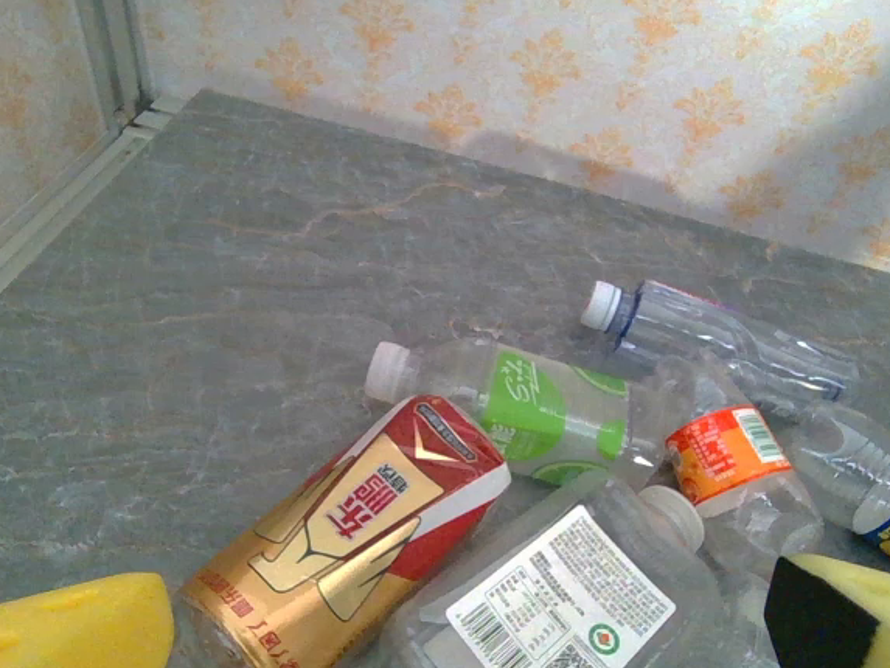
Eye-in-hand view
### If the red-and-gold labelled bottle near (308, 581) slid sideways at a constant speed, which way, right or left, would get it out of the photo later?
right

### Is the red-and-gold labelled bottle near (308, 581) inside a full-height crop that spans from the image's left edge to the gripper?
yes

